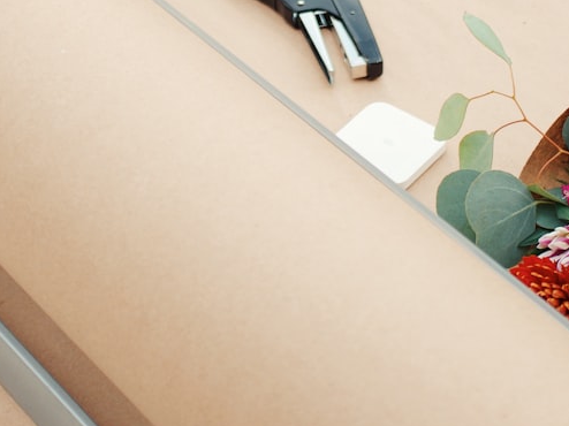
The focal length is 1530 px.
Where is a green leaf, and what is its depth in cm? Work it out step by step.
Location: (500, 214)
Opposite edges: (493, 170), (508, 267)
Size in the image = √((508 - 493)² + (267 - 170)²) = 98 px
Real size ≈ 7.6 cm
Distance from the camera = focal length × real size / size in the image = 1530 × 7.6 / 98 = 118.7 cm
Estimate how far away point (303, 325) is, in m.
1.01
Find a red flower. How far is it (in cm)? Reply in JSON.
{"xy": [561, 289], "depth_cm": 114.9}
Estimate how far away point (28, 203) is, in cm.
110.0
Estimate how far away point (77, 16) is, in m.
1.16
